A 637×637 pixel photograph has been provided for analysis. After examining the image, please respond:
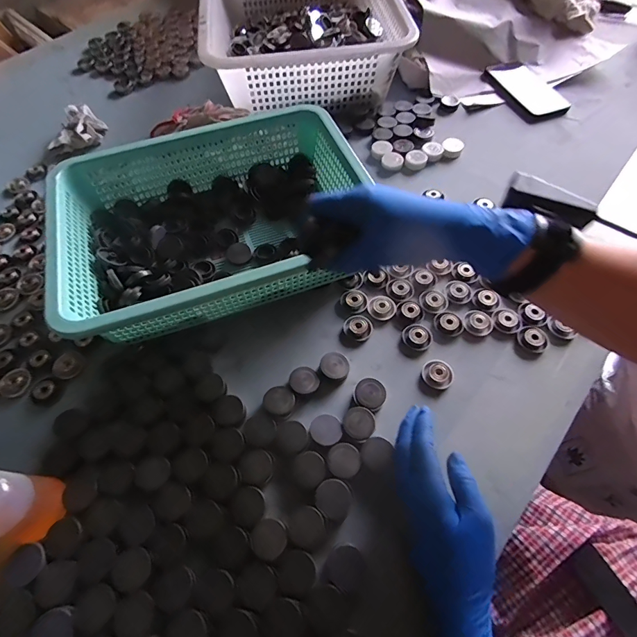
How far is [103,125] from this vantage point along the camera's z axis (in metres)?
0.678

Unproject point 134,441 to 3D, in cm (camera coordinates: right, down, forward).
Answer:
(-18.8, 12.6, 39.6)

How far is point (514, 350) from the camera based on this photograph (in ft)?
1.479

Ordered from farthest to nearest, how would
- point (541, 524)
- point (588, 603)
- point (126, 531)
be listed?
point (541, 524) → point (588, 603) → point (126, 531)

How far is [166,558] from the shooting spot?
340 millimetres

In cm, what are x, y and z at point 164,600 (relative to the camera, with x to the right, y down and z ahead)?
(-12.9, 23.7, 32.6)

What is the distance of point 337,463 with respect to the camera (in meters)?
0.375

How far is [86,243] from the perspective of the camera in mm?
478

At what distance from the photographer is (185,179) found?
0.554 meters

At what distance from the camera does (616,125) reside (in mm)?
708

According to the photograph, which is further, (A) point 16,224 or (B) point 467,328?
(A) point 16,224

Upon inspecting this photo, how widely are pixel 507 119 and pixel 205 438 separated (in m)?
0.728

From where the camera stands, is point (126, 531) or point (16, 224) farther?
point (16, 224)

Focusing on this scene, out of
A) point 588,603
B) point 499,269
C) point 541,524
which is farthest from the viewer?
point 541,524

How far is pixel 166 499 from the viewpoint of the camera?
1.194 ft

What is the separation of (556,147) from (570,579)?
0.647 meters

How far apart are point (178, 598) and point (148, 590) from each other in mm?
27

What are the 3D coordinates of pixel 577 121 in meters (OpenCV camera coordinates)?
(0.465, -0.354, 0.695)

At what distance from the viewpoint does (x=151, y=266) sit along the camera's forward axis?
483 mm

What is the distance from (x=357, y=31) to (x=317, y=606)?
33.03 inches

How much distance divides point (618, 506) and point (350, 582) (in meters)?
0.764

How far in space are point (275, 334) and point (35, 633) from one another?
0.348 metres

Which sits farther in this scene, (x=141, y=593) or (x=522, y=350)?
(x=522, y=350)
